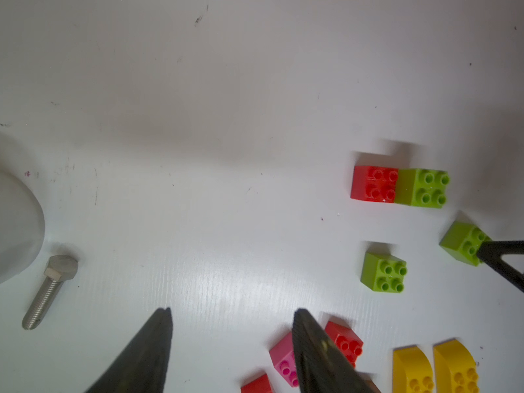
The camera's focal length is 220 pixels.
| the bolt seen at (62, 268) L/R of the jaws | left |
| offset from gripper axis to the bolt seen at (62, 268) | left by 144 mm; down by 46 mm |
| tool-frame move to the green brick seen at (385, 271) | right by 151 mm; down by 72 mm; forward by 100 mm |
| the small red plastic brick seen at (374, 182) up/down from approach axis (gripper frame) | up by 3 mm |
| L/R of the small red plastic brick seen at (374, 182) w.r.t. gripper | right |
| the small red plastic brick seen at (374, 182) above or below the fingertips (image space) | above |
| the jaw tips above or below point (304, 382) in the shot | above |
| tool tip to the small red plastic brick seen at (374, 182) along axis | 133 mm |
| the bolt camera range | 185 mm |
